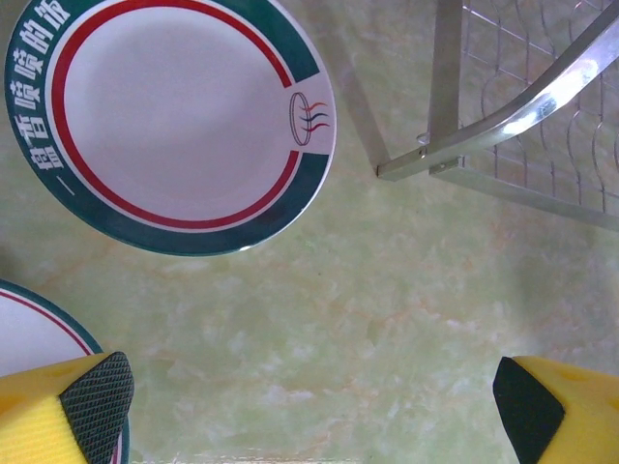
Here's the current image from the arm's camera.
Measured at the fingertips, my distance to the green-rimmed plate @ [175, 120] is 21.1 centimeters.
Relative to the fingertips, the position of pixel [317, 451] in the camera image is lower.
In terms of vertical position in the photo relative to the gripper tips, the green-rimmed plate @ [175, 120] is further up.
